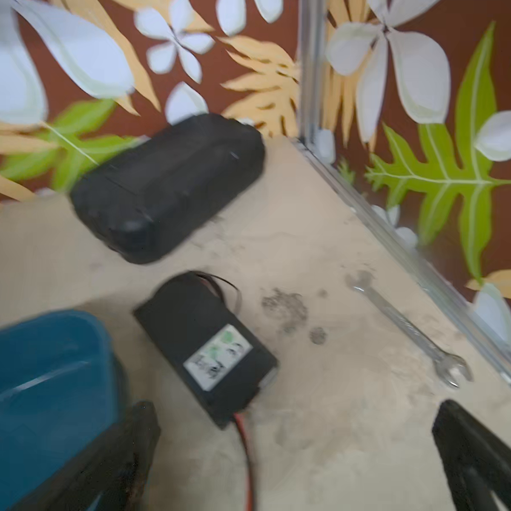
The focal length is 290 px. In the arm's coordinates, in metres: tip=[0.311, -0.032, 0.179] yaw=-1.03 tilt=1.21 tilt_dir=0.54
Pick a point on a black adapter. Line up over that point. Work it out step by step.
Black adapter: pixel (217, 355)
Where the gripper would land: (295, 487)
Error right in the image ~ -0.070 m
Error up in the image ~ 0.084 m
Image right, in the arm's axes = (cos(yaw), sin(yaw)) = (cos(-1.03), sin(-1.03)) = (0.515, -0.857)
Image up, in the arm's axes = (-sin(yaw), cos(yaw)) = (0.857, 0.515)
Move = error right * image right + error up * image up = -0.070 * (0.515, -0.857) + 0.084 * (0.857, 0.515) = (0.036, 0.103) m
New position = tip + move = (0.311, -0.032) + (0.036, 0.103) = (0.347, 0.071) m
Length of the move = sqrt(0.036**2 + 0.103**2) = 0.109 m
Lined up already (within 0.02 m)? 0.109 >= 0.02, so no
